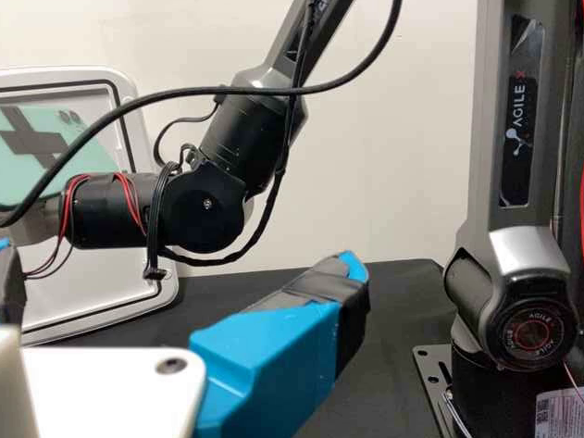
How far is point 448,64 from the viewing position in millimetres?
702

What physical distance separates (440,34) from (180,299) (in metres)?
0.617

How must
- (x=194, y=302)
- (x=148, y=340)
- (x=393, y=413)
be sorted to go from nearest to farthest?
1. (x=393, y=413)
2. (x=148, y=340)
3. (x=194, y=302)

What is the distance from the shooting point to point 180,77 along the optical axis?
0.691m

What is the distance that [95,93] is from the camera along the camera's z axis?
0.578m

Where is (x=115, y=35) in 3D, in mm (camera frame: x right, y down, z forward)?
(-283, -294, 672)

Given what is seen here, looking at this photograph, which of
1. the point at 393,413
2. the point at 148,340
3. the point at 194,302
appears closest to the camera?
the point at 393,413

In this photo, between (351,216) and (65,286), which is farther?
(351,216)

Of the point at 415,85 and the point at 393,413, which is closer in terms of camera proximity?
the point at 393,413

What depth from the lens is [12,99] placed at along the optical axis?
1.760ft

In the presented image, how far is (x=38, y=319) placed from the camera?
60.3 centimetres

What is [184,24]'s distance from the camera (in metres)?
0.670

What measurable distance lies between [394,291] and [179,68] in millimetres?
500

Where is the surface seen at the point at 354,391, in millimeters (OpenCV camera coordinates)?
(64, 179, 433)

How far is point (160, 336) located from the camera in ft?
1.939

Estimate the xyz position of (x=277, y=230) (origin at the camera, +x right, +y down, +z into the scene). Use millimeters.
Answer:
(-28, 21, 772)

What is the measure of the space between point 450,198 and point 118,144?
565 millimetres

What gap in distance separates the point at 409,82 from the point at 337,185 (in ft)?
0.689

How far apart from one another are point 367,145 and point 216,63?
0.293 m

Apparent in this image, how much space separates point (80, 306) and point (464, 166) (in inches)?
26.55

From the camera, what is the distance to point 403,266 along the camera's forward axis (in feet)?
2.402

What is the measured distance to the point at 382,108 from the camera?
719 mm

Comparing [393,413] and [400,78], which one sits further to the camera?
[400,78]
